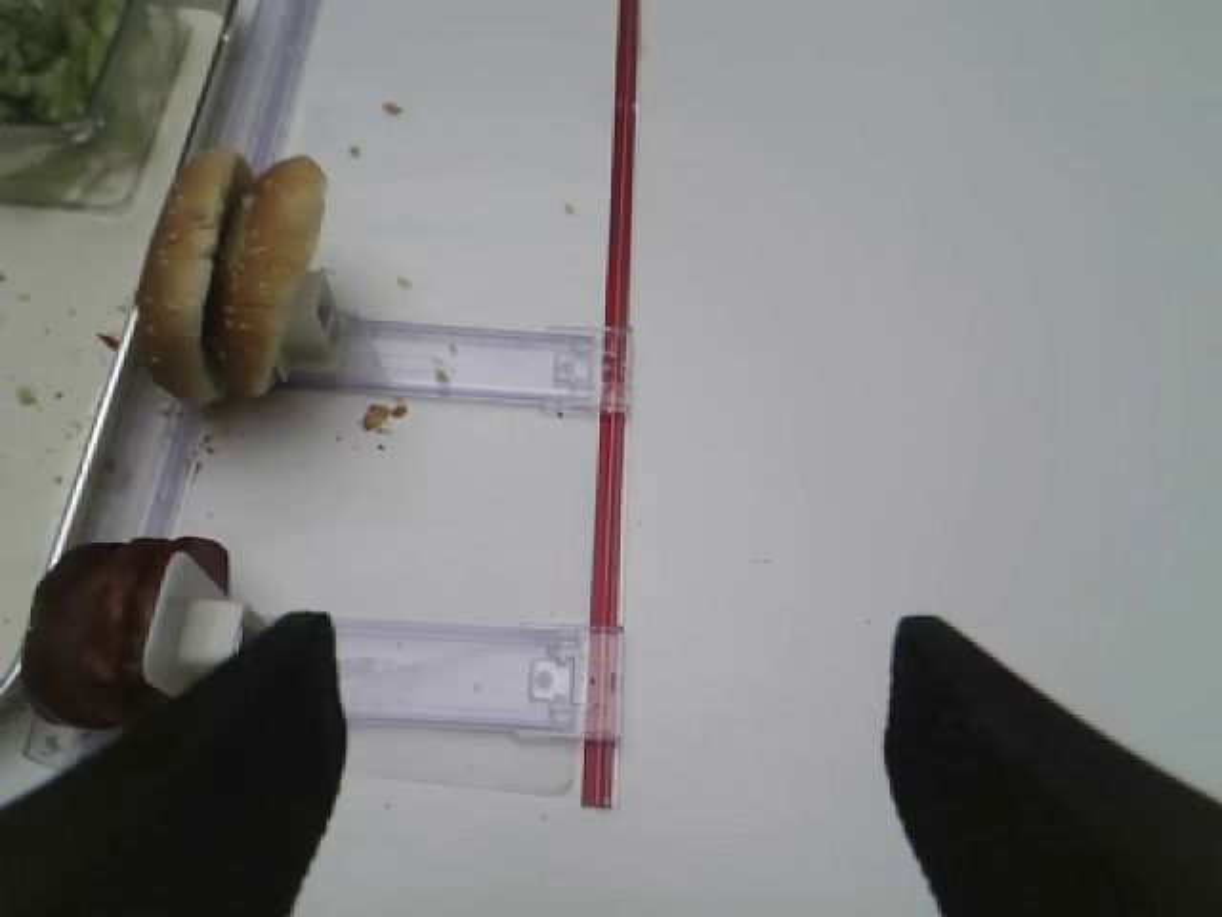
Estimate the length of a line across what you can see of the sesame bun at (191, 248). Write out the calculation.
True size ≈ 8.2 cm
Edge pixels: (171, 392), (206, 152)
Size in pixels = sqrt((206 - 171)^2 + (392 - 152)^2) = 243 px
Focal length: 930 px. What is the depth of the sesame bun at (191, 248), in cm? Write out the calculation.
Depth = focal length * true size / size in pixels = 930 * 8.2 / 243 = 31.4 cm
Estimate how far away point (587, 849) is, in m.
0.304
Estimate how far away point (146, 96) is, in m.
0.425
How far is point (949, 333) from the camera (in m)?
0.410
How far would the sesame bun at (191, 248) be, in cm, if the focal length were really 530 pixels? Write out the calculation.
Depth = focal length * true size / size in pixels = 530 * 8.2 / 243 = 17.9 cm
